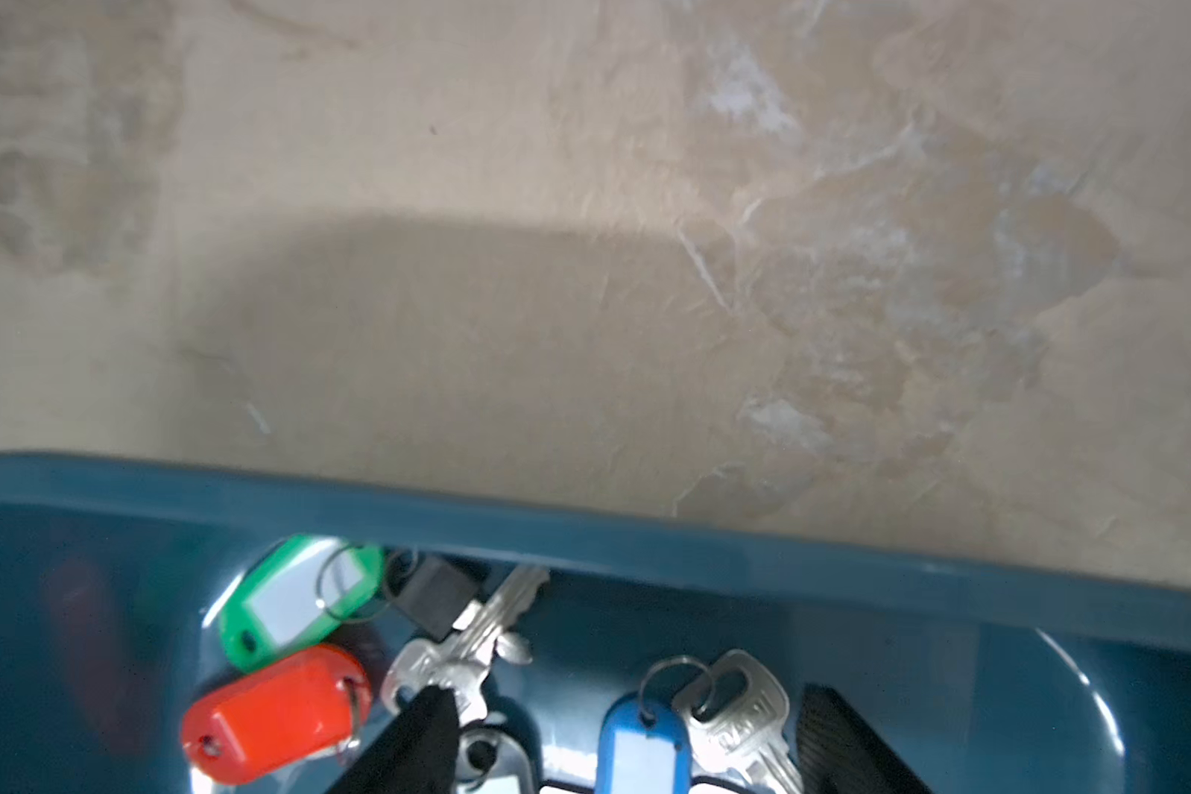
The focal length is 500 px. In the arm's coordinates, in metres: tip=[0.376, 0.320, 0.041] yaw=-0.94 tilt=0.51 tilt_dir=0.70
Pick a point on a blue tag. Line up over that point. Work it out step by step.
Blue tag: at (642, 769)
Where the gripper would land: (633, 667)
Error right in the picture ≈ 0.002 m
Error up in the picture ≈ -0.020 m
Picture right, in the arm's axes = (cos(yaw), sin(yaw)) = (cos(-0.94), sin(-0.94)) = (0.590, -0.808)
Picture up, in the arm's axes = (-sin(yaw), cos(yaw)) = (0.808, 0.590)
Move = error right × picture right + error up × picture up = 0.002 × (0.590, -0.808) + (-0.020) × (0.808, 0.590) = (-0.015, -0.013) m
New position = tip + move = (0.376, 0.320) + (-0.015, -0.013) = (0.361, 0.307) m
Distance to move = √((-0.015)² + (-0.013)²) = 0.01985 m
Lined up before moving (within 0.02 m)? 0.01985 < 0.02, so yes
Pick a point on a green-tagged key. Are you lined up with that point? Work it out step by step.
Green-tagged key: at (274, 617)
Where the gripper would land: (633, 667)
Error right in the picture ≈ -0.085 m
Error up in the picture ≈ 0.010 m
Picture right, in the arm's axes = (cos(yaw), sin(yaw)) = (cos(-0.94), sin(-0.94)) = (0.590, -0.808)
Picture up, in the arm's axes = (-sin(yaw), cos(yaw)) = (0.808, 0.590)
Move = error right × picture right + error up × picture up = -0.085 × (0.590, -0.808) + 0.010 × (0.808, 0.590) = (-0.042, 0.075) m
New position = tip + move = (0.376, 0.320) + (-0.042, 0.075) = (0.334, 0.395) m
Distance to move = √((-0.042)² + 0.075²) = 0.086 m
Lined up (within 0.02 m)? 0.086 ≥ 0.02, so no
